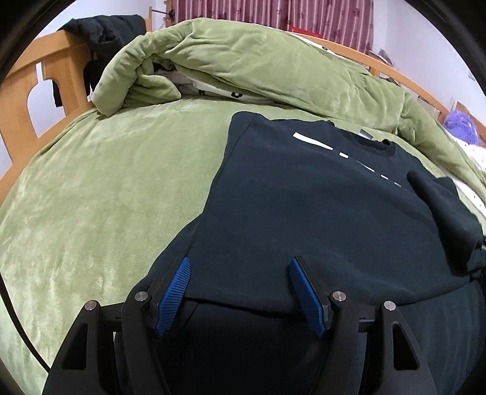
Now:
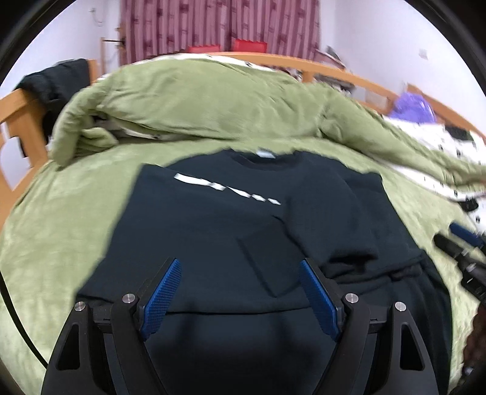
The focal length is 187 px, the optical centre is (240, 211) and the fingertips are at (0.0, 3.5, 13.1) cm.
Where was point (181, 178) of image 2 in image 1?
[299, 137]
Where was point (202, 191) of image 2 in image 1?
[331, 155]
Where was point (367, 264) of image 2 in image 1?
[468, 261]
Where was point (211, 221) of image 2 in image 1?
[353, 191]
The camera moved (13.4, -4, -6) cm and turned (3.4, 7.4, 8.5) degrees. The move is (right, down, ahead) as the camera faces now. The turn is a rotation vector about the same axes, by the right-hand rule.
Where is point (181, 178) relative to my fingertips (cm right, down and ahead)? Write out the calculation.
Same point in image 1: (299, 137)
Lens distortion: too large to triangulate
Estimated depth ≈ 30.5 cm
Right of the camera ≈ -10.1 cm
Down from the camera ≈ -5.6 cm
From the fingertips = (right, down, depth) − fingertips = (-10.1, -5.6, 30.5) − (0.0, 3.5, 13.1) = (-10.1, -9.1, 17.4) cm
Between the fingers? no
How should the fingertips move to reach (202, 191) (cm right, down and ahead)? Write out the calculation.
Same point in image 1: (331, 155)
Lens distortion: too large to triangulate
Estimated depth ≈ 28.4 cm
Right of the camera = (x − centre x) × depth / focal length = (202 − 240) × 28.4 / 187 = -5.8 cm
Down from the camera = (y − centre y) × depth / focal length = (191 − 211) × 28.4 / 187 = -3.0 cm
From the fingertips = (right, down, depth) − fingertips = (-5.8, -3.0, 28.4) − (0.0, 3.5, 13.1) = (-5.8, -6.5, 15.3) cm
Between the fingers? no
